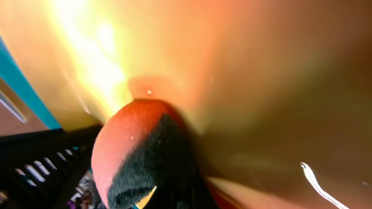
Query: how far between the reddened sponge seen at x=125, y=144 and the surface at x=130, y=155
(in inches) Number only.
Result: 0.2
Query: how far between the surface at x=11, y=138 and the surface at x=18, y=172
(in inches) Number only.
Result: 0.9
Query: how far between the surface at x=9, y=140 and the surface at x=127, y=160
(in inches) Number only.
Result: 3.0
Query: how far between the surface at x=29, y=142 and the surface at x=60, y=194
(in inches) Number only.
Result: 1.4
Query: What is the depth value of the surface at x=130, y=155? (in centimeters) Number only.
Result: 8.6
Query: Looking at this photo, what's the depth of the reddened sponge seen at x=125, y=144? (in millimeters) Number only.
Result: 87
